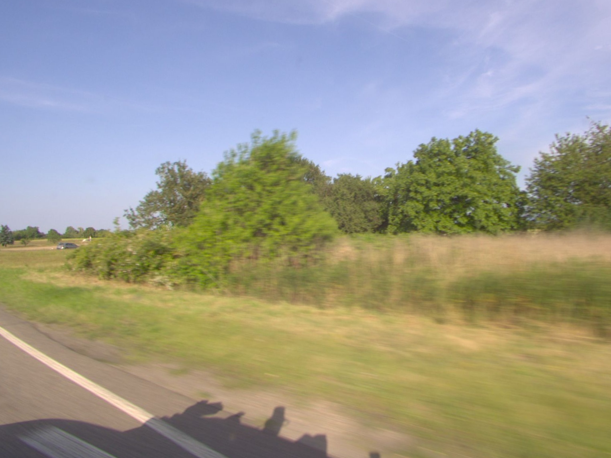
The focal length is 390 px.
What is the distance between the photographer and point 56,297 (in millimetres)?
10549

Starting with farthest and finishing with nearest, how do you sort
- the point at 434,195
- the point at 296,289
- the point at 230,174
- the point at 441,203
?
the point at 441,203
the point at 434,195
the point at 230,174
the point at 296,289

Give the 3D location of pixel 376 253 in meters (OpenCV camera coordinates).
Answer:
(1.96, 0.66, 10.74)

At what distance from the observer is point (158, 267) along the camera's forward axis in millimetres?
14567

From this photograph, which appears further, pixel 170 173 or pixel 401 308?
pixel 170 173

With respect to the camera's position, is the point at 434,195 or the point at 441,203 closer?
the point at 434,195

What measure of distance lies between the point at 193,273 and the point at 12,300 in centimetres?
447

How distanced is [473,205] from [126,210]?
27.8m

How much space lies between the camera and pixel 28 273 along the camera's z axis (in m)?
17.9

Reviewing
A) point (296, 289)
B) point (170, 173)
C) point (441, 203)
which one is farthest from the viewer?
point (441, 203)

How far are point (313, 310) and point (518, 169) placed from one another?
3559 cm

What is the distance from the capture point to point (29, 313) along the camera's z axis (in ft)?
28.9

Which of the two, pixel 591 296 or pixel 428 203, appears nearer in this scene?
pixel 591 296

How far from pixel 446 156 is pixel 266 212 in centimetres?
3156

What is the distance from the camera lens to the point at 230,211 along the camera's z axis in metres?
12.7

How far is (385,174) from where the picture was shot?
48392 millimetres

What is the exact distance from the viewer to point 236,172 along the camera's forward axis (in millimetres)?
12690

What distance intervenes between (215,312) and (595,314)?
6.62 metres

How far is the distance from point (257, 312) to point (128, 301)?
3466 mm

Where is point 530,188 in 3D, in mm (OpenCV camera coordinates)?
(20550, -3599, 34765)

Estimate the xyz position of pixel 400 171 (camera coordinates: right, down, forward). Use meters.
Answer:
(11.23, -6.48, 45.83)

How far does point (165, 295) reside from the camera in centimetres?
1097

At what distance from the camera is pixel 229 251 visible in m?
11.5
